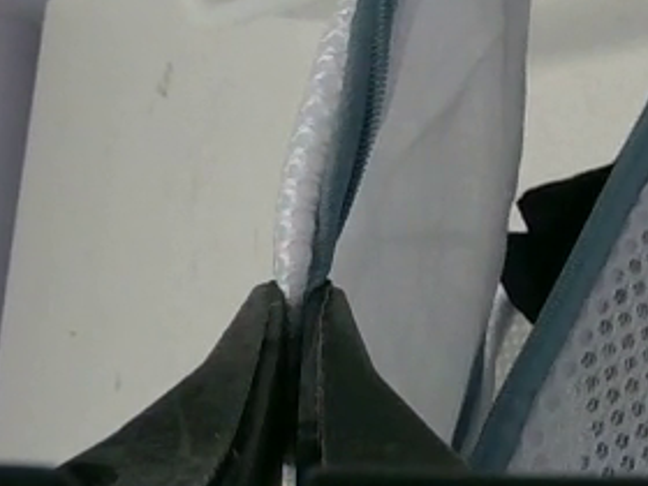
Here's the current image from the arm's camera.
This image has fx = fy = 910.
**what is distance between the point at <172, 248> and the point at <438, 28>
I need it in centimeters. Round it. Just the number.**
46

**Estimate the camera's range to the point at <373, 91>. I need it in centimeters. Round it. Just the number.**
15

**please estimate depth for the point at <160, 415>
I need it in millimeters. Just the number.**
93

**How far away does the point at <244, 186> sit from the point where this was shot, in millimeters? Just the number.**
551

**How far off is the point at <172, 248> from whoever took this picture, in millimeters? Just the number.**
601

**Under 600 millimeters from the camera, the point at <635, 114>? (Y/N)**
Y

